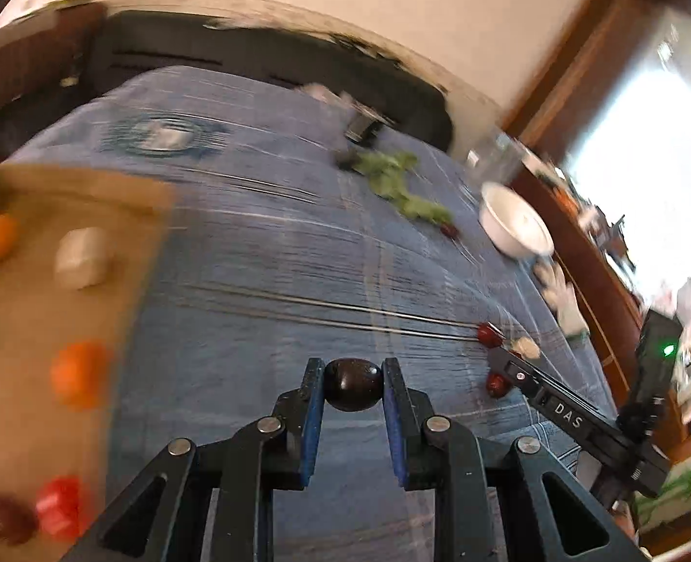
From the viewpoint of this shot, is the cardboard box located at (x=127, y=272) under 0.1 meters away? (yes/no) No
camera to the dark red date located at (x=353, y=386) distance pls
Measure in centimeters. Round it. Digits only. 11
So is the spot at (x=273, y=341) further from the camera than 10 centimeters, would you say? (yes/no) Yes
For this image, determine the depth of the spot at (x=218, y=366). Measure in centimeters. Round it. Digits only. 15
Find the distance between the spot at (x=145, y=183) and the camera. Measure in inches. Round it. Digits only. 6
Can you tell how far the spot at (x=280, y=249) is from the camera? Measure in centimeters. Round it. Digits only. 23
